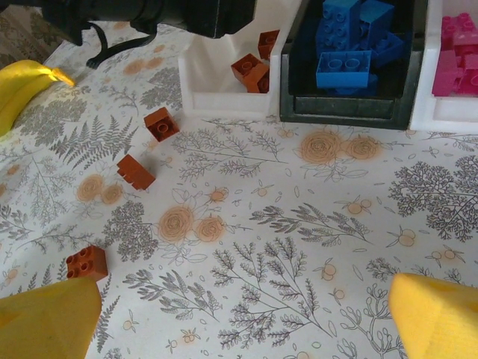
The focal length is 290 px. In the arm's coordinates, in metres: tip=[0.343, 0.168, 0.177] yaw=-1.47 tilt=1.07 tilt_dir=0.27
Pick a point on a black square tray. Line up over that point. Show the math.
Black square tray: at (340, 112)
Where the gripper would land: (305, 341)
Gap right in the image ≈ 0.064 m
Gap up in the image ≈ 0.186 m
Image right, in the arm's axes = (cos(yaw), sin(yaw)) = (cos(-1.47), sin(-1.47)) = (0.101, -0.995)
Image up, in the arm's axes = (-sin(yaw), cos(yaw)) = (0.995, 0.101)
Move = gap right × image right + gap up × image up = 0.064 × (0.101, -0.995) + 0.186 × (0.995, 0.101) = (0.192, -0.045) m
Goal = tip + move = (0.343, 0.168) + (0.192, -0.045) = (0.535, 0.123) m
Distance to move = √(0.192² + (-0.045)²) = 0.197 m
Lined up already (within 0.02 m)? 0.197 ≥ 0.02, so no
